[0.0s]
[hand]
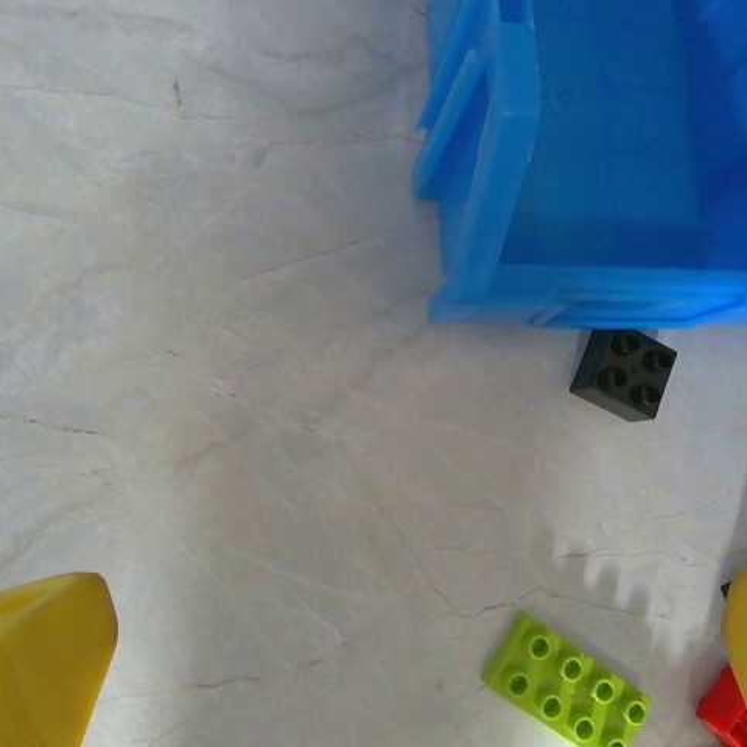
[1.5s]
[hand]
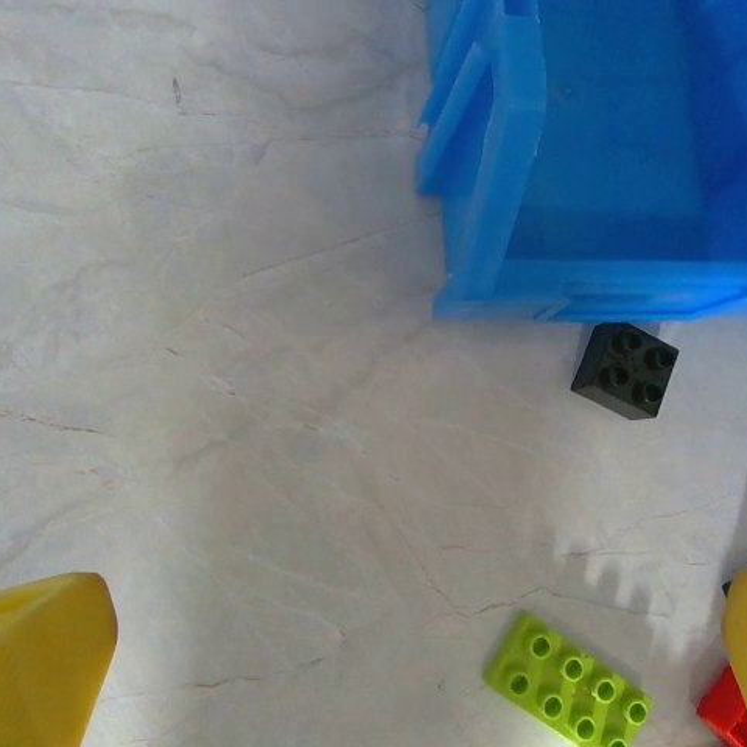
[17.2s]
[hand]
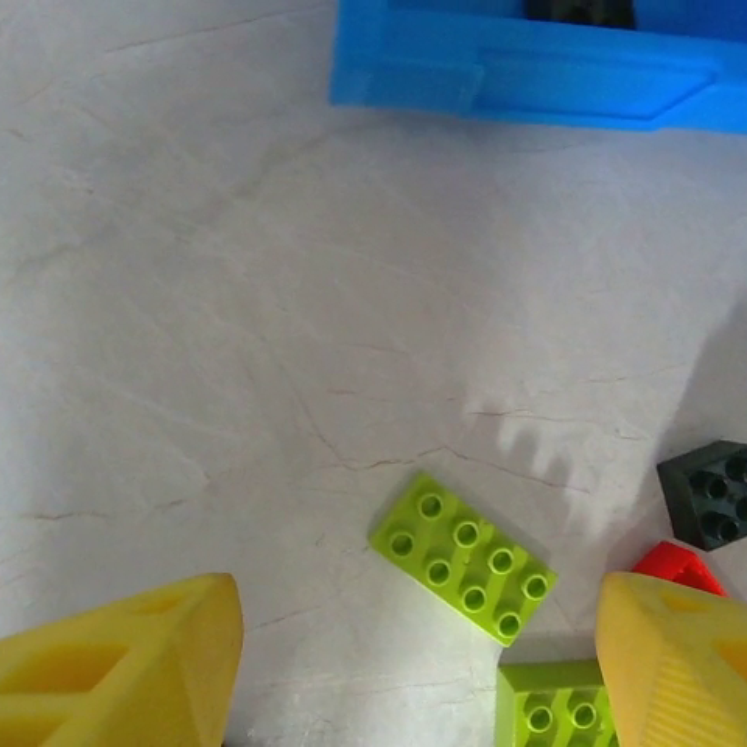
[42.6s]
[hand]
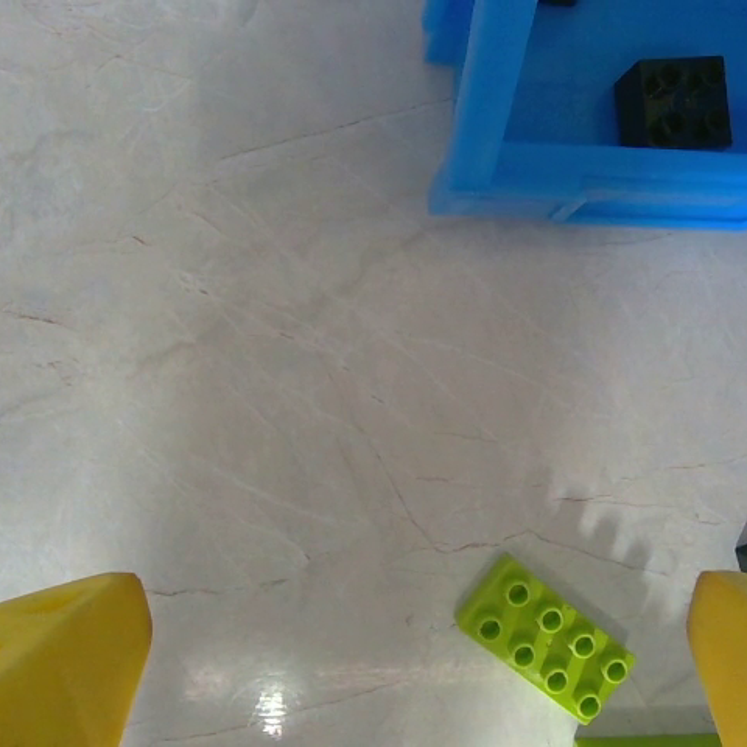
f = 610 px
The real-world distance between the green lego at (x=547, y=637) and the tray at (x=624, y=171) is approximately 0.161 m.
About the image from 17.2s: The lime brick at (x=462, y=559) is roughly 0.031 m across.
